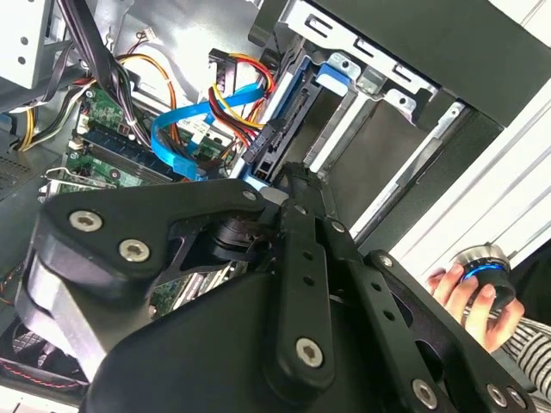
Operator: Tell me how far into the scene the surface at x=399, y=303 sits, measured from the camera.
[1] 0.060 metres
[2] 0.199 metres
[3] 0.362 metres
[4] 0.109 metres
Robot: 4
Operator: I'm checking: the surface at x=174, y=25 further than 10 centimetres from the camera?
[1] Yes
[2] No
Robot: 1
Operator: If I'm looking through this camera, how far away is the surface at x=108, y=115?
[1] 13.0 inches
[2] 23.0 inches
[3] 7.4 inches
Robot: 1
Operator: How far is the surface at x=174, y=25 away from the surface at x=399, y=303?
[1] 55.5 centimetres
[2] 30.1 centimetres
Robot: 2
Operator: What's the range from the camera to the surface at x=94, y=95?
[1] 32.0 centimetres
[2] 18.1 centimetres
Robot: 1
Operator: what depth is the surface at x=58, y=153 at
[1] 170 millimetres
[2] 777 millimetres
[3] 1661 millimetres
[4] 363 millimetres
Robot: 4
